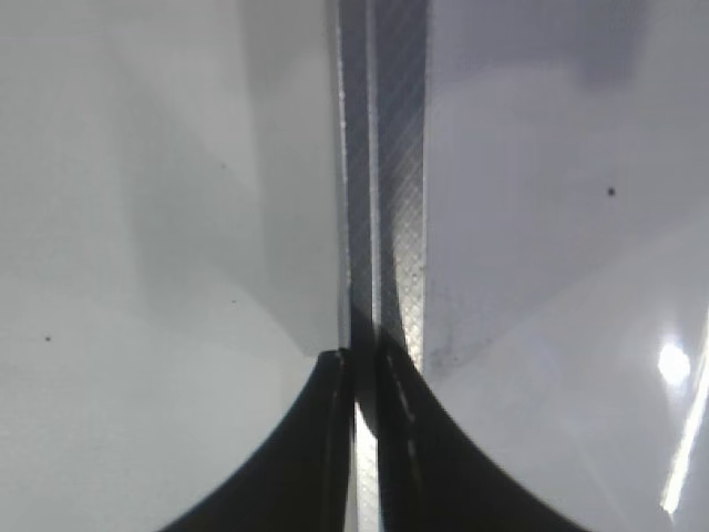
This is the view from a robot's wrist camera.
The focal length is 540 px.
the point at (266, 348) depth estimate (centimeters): 12.1
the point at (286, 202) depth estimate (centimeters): 10.9
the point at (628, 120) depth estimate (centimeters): 10.7
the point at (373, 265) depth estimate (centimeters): 11.1
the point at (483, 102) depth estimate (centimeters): 10.3
